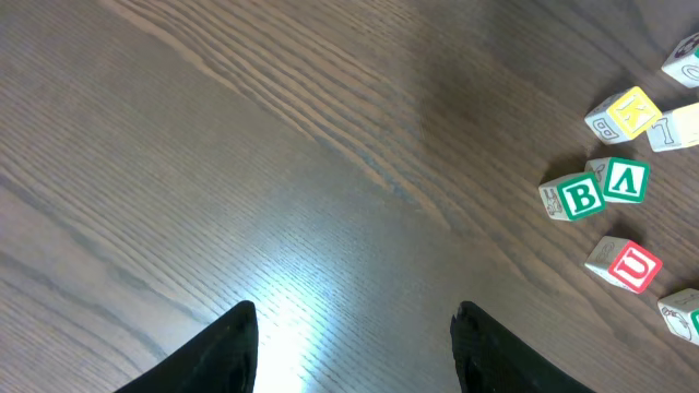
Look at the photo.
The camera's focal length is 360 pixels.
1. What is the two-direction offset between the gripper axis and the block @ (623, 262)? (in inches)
Right 8.1in / down 3.5in.
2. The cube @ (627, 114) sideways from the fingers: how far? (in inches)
Right 8.2in.
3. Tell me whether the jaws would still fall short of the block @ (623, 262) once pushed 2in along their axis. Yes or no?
Yes.
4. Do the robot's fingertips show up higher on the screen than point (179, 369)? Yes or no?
Yes.
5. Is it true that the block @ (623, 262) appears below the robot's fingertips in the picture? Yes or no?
No.
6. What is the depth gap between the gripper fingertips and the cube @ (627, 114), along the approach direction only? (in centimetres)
Approximately 19.5cm.
